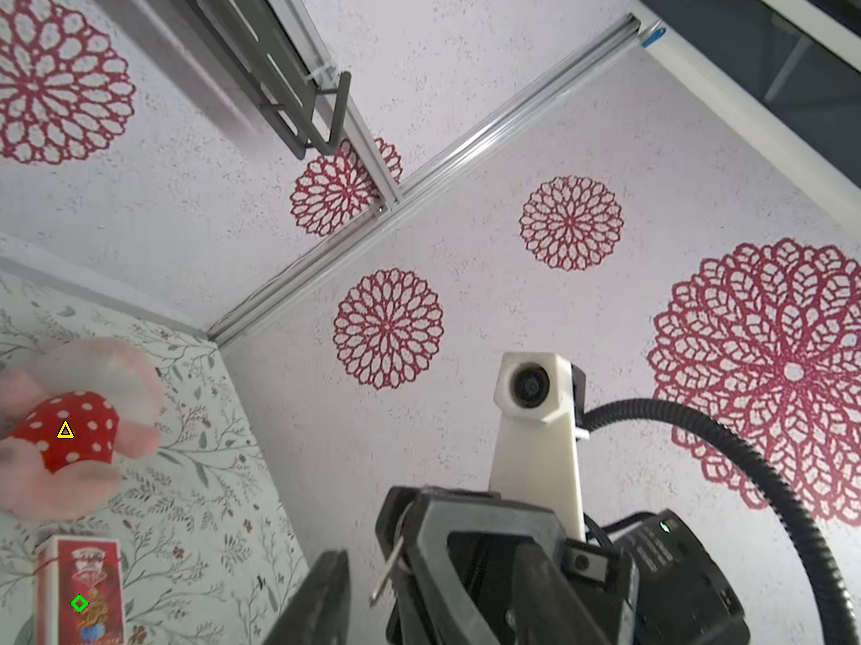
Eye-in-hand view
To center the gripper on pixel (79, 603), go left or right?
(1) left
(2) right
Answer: 1
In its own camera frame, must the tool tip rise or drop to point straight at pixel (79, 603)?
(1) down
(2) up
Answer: 1
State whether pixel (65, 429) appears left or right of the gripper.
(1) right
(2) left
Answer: 2
